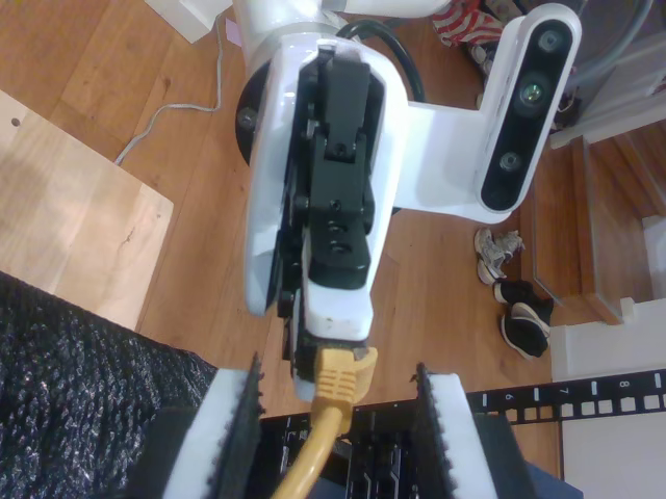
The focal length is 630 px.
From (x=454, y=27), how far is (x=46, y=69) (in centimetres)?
240.1

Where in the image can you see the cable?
(313,456)

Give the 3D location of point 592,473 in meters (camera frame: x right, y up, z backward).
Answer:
(1.206, -1.084, -3.057)

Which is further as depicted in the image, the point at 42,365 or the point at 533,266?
the point at 533,266

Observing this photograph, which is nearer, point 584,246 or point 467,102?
point 584,246

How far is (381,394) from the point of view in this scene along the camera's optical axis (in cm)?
223.6

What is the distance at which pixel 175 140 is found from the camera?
1.812m

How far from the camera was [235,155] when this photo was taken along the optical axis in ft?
6.554

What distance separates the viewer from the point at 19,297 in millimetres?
460

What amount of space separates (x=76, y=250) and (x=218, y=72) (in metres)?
1.501

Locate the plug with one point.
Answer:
(339,375)

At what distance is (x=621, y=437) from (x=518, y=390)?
114.71 inches

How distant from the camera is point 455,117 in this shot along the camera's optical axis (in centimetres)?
28.0

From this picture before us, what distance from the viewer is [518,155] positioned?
0.902 feet

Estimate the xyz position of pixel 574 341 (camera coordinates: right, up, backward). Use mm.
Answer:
(1206, -486, -3284)

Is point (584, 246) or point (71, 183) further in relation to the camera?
point (584, 246)

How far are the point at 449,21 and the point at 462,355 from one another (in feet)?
5.899

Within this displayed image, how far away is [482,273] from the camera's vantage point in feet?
10.052

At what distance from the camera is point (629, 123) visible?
360.6 cm
